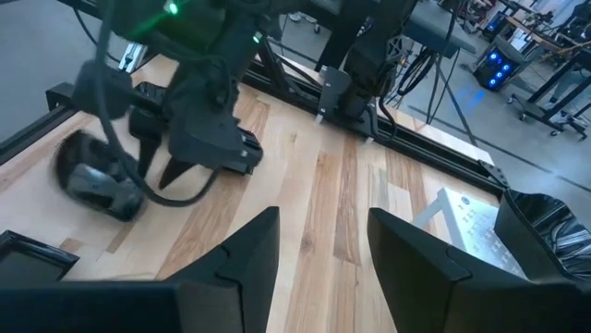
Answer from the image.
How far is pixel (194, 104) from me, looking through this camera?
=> 10.0 in or so.
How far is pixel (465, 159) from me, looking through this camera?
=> 25.8 in or so.
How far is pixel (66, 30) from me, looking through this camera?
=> 75.4 in or so.
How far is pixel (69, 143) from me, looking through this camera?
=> 12.4 in or so.
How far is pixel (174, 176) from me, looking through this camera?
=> 13.0 in or so.
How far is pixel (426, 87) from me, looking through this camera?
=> 143.0 in or so.
